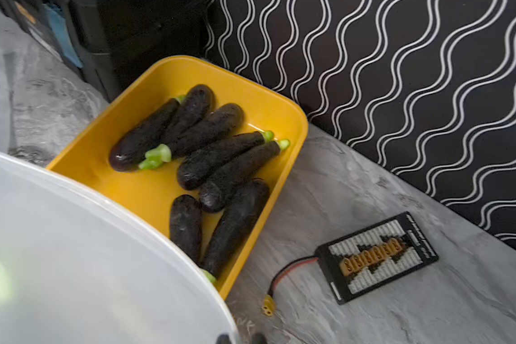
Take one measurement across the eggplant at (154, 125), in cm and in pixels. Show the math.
Actual size ≈ 13.5 cm
Edge pixels: (113, 168), (178, 101)
Size in pixels = √((178 - 113)² + (168 - 101)²) = 93 px
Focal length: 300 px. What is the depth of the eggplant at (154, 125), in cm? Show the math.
Distance = focal length · actual size / size in pixels = 300 · 13.5 / 93 = 43.5 cm
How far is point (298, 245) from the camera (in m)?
0.398
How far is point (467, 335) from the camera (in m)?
0.358
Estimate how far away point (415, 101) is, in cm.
39.0
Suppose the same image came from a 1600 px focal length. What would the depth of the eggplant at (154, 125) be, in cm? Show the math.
Distance = focal length · actual size / size in pixels = 1600 · 13.5 / 93 = 232.3 cm
